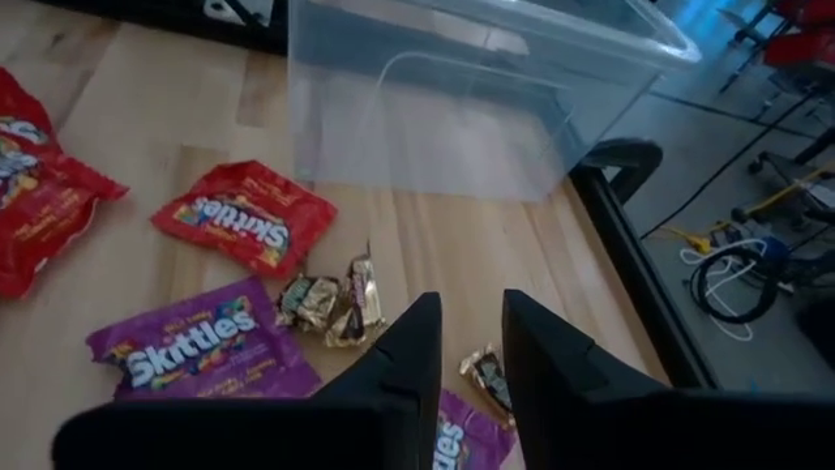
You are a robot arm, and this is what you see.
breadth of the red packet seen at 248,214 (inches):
3.1
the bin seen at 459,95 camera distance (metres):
0.254
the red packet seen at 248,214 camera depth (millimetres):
246
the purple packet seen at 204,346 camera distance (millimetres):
198
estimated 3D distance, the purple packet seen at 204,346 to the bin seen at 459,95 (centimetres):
19.2
